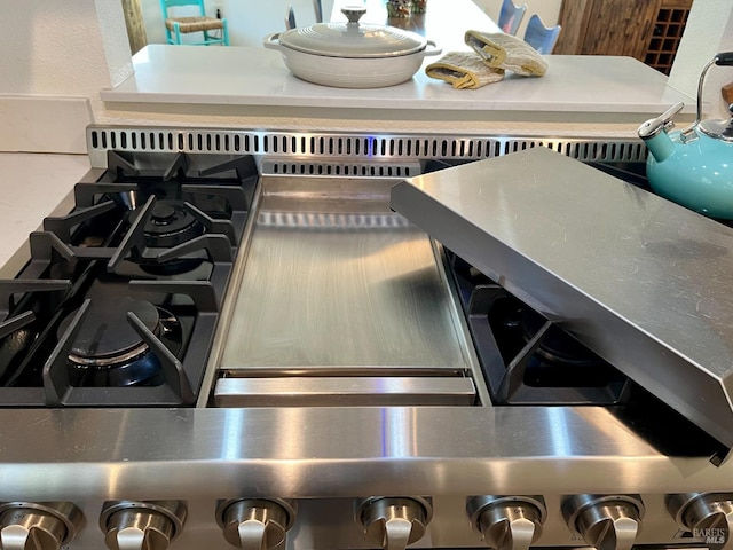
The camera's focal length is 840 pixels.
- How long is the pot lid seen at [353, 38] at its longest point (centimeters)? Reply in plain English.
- The estimate for the length of the pot lid seen at [353, 38] is 26 centimetres.
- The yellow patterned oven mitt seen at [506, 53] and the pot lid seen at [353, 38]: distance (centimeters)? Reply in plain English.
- The segment joining the yellow patterned oven mitt seen at [506, 53] and the pot lid seen at [353, 38] has a length of 29 centimetres.
